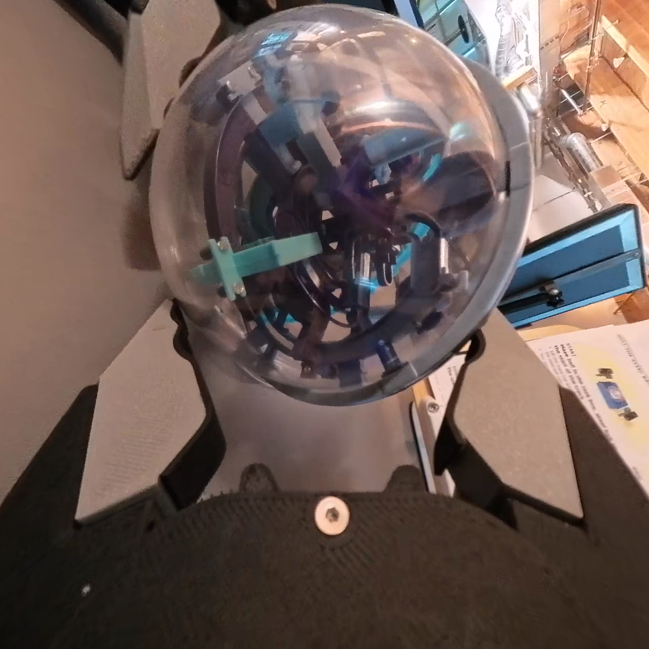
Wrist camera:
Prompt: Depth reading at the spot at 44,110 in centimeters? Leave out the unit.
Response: 15.3

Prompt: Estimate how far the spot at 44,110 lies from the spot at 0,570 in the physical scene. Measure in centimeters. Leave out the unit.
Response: 20.8

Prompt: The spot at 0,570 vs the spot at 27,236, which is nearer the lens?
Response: spot at 0,570

